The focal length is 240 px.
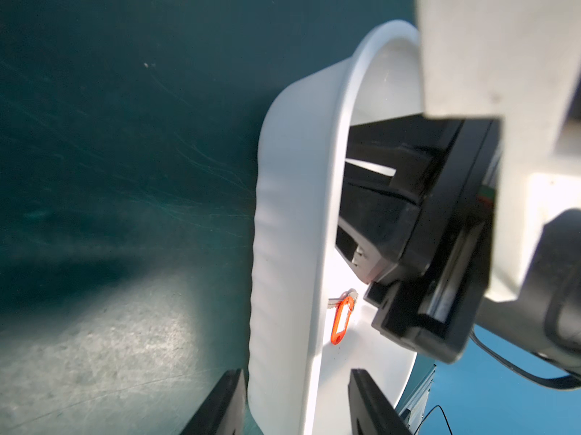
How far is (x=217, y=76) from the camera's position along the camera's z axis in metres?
0.118

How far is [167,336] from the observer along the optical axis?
12.5cm

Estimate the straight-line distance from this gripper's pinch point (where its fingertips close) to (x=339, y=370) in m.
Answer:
0.177

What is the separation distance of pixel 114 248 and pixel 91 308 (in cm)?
2.5

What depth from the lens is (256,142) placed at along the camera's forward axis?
0.454 feet

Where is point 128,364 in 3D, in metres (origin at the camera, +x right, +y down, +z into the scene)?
(-0.076, 0.065, 0.114)

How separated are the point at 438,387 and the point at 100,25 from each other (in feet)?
2.910

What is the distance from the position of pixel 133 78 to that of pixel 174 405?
15.3 centimetres

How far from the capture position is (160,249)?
11.5cm

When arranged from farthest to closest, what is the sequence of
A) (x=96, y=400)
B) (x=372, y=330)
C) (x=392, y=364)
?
(x=372, y=330) → (x=392, y=364) → (x=96, y=400)

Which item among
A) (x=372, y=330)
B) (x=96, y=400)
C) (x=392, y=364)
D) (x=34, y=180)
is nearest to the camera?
(x=34, y=180)

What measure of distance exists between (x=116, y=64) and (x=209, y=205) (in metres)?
0.062

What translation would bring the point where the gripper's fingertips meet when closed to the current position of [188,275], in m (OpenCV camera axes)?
(-0.056, -0.026, 0.033)

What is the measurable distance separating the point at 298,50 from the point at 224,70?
0.168 feet

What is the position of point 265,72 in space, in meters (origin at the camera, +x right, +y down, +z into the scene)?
(-0.013, -0.072, 0.134)

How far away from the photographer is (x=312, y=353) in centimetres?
9.2

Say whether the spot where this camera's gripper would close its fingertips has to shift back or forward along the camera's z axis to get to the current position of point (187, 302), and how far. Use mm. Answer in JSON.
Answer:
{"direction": "forward", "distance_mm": 36}

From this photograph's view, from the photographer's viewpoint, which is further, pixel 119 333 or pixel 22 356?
pixel 119 333

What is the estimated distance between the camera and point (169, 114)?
10.8cm

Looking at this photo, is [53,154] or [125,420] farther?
[125,420]

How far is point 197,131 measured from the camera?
11.6 cm

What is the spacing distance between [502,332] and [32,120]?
18.2 centimetres

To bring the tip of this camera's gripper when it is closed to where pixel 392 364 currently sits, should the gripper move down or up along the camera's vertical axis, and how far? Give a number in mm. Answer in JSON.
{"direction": "down", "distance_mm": 79}

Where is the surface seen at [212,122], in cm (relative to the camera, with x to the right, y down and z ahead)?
(-3.7, -4.3, 12.0)

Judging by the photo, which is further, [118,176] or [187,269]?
[187,269]

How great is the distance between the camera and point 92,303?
10.1cm

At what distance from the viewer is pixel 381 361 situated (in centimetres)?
23.3
